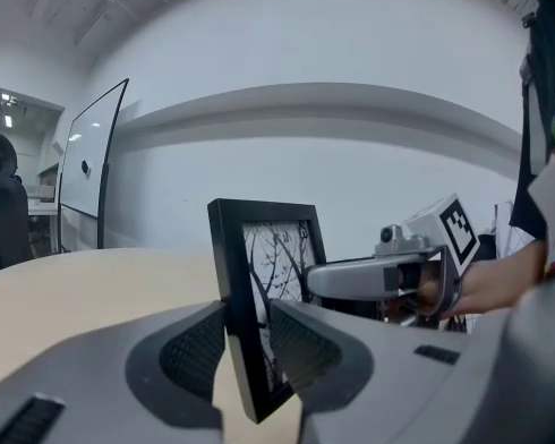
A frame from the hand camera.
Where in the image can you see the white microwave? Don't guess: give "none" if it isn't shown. none
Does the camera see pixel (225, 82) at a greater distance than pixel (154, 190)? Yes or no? No.
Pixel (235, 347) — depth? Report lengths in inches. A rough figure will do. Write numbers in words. Four inches.
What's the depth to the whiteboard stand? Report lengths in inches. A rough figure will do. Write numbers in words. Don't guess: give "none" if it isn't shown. Twenty-seven inches.
